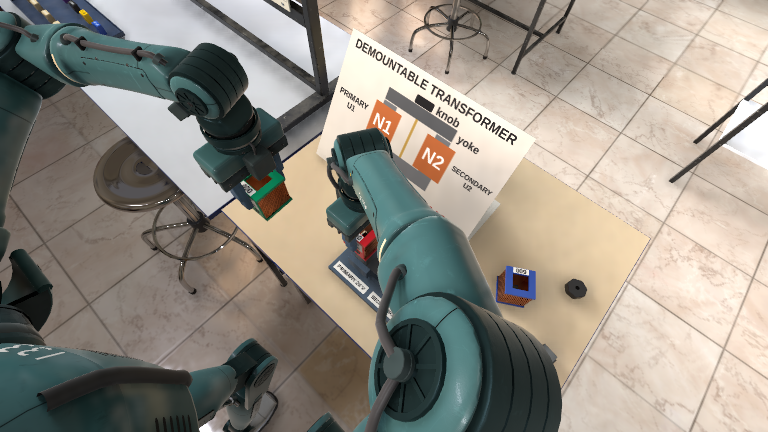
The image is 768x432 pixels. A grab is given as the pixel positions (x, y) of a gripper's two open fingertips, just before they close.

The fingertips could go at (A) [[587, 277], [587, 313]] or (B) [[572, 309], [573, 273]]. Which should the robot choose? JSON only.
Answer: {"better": "B", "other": "slips"}

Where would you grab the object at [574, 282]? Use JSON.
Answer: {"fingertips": [[563, 279], [583, 303]]}

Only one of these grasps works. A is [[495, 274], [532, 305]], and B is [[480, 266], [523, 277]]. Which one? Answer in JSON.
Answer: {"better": "A", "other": "finger_hits_object"}

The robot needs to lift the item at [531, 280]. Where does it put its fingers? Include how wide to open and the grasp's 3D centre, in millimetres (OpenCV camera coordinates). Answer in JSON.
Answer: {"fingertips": [[493, 281], [537, 289]], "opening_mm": 87, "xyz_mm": [260, 137, 712]}

